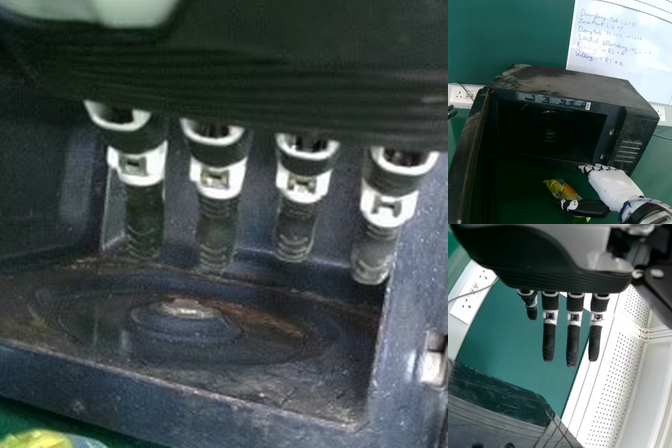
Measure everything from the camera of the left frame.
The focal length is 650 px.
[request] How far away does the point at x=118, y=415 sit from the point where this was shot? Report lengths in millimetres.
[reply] 329 millimetres
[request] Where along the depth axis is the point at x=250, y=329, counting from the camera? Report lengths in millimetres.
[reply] 444 millimetres
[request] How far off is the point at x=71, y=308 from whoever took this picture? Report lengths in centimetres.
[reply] 43.1 centimetres
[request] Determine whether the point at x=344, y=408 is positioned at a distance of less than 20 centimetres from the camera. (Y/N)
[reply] N
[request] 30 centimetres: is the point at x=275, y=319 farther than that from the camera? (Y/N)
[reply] Y
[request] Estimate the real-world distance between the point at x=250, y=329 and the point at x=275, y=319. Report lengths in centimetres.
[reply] 4.1 centimetres
